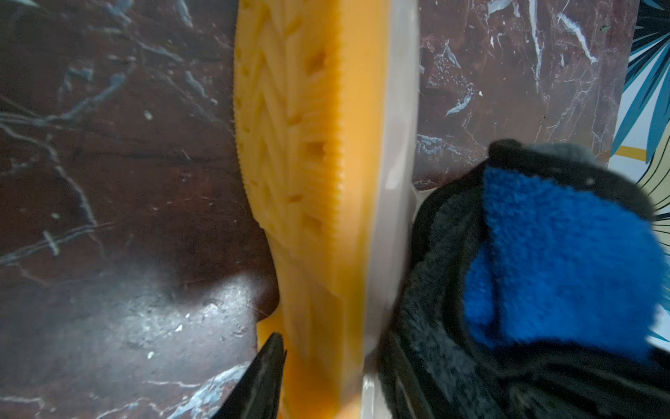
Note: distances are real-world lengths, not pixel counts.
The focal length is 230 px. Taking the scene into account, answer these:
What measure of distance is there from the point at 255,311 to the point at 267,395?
0.211 feet

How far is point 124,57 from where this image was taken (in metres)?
0.092

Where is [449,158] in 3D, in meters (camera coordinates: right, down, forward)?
(0.096, -0.039, 0.194)

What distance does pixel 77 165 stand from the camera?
0.296ft

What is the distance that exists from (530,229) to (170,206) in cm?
13.6

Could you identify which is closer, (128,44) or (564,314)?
(564,314)

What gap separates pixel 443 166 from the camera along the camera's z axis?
0.628 feet

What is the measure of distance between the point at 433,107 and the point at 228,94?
0.465ft

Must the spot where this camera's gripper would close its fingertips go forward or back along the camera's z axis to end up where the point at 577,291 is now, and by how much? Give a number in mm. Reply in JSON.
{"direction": "back", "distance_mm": 34}

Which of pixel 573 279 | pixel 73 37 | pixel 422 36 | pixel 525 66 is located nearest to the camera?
pixel 573 279

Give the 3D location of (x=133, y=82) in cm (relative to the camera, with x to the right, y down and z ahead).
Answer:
(-8.1, -4.8, 9.4)

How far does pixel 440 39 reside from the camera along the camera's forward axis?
16.9 centimetres

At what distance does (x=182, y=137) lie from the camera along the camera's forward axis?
0.105m

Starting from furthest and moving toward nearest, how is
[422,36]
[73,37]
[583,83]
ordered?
[583,83] > [422,36] > [73,37]

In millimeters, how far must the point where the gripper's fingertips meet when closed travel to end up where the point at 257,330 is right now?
60

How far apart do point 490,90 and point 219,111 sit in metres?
0.221

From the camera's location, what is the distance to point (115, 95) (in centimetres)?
9.2

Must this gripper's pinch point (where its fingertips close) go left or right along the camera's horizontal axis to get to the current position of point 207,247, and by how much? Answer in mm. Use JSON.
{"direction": "left", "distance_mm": 63}

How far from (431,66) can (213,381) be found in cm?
23.3

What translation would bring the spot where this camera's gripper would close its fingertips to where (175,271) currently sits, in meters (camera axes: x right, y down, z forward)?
(-0.076, -0.022, 0.016)

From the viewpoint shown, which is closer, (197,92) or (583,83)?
(197,92)

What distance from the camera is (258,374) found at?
0.233 ft

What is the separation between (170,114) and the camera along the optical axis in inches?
4.00

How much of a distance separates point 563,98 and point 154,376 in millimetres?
438

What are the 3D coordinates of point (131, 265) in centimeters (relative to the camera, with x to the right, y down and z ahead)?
(-8.9, 2.3, 10.3)

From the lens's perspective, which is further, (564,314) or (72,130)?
(72,130)

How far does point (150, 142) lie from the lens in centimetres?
10.0
